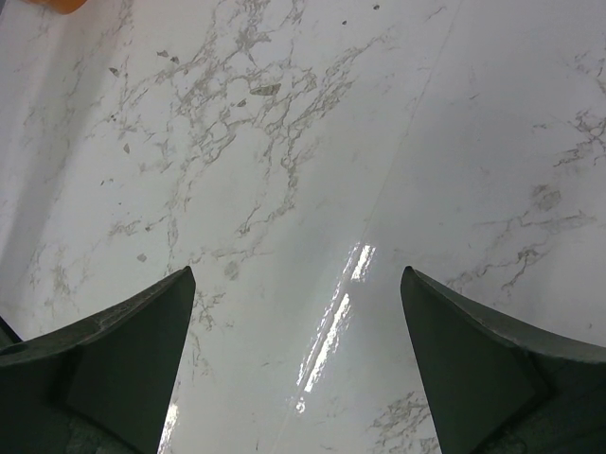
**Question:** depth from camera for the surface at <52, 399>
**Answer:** Around 6.6cm.

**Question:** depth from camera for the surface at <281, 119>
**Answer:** Around 26.3cm.

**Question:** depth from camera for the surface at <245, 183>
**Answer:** Around 26.9cm.

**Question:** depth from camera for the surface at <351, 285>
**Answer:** Around 22.2cm.

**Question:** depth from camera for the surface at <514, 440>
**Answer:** Around 7.3cm.

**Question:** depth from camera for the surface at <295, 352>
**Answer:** Around 23.2cm.

